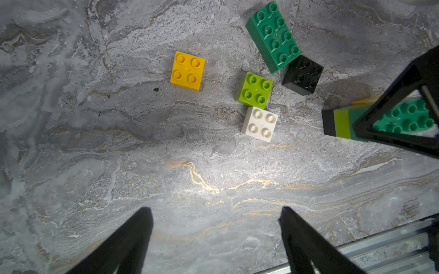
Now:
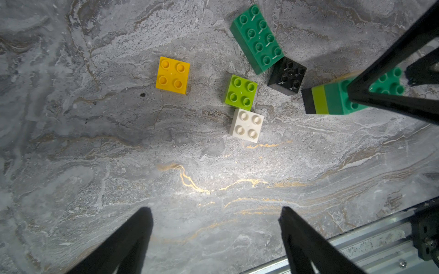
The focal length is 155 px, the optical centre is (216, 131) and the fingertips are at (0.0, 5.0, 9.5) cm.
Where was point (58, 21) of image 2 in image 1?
[77, 14]
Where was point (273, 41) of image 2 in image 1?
[290, 39]
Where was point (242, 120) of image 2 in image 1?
[256, 119]
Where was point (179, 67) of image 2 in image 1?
[194, 62]
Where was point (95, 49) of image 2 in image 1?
[111, 42]
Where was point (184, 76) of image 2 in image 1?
[199, 71]
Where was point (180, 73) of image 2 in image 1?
[196, 69]
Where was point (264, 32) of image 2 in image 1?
[281, 29]
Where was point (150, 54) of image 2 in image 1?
[165, 49]
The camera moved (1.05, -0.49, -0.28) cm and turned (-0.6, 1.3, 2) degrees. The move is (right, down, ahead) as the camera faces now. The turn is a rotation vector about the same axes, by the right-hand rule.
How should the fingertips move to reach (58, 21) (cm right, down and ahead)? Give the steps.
Match in image 1: (77, 14)
Lens distortion: small
Corrected for the turn = (77, 14) rotated by (0.6, -1.3, -2) degrees = (65, 14)
Parallax in x = 65 - 58 = 7 px, too small to triangulate
Depth ≈ 16.5 cm
Right of the camera ≈ -16.9 cm
Down from the camera ≈ -11.0 cm
Offset = (right, down, depth) - fingertips = (-16.9, -11.0, 16.5) - (0.0, 5.0, 9.5) = (-16.9, -16.0, 7.0) cm
Is that point where the fingertips would close? no
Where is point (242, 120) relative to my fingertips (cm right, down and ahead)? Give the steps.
Match in image 1: (256, 119)
Lens distortion: small
Corrected for the turn = (256, 119) rotated by (0.6, -1.3, -2) degrees = (252, 116)
Parallax in x = 252 - 242 = 10 px
Pixels from centre = 252 - 216 = 36 px
Depth = (focal length × move right - pixels from centre × move ahead) / parallax = (155 × 1.05 - 36 × (-0.28)) / 10 = (162.75 - (-10.08)) / 10 = 172.83 / 10 = 17.3 cm
Right of the camera = (x - centre x) × depth / focal length = (242 - 216) × 17.3 / 155 = 2.9 cm
Down from the camera = (y - centre y) × depth / focal length = (120 - 131) × 17.3 / 155 = -1.2 cm
Offset = (right, down, depth) - fingertips = (2.9, -1.2, 17.3) - (0.0, 5.0, 9.5) = (2.9, -6.2, 7.8) cm
Is that point where the fingertips would close? no
